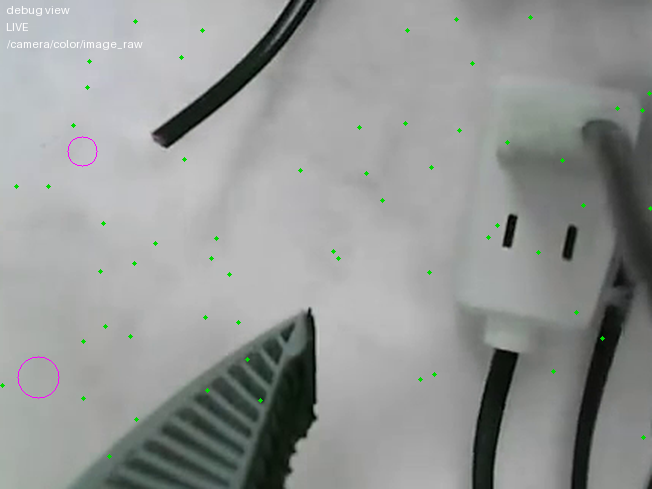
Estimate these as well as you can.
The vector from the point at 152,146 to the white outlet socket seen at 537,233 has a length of 99 mm.
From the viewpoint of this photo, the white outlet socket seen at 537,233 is 153 mm away.
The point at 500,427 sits 160 mm from the camera.
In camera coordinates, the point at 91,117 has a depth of 184 mm.
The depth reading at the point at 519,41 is 151 mm.
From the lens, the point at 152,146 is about 180 mm away.
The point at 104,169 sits 185 mm from the camera.
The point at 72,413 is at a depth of 194 mm.
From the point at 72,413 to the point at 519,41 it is 151 mm.
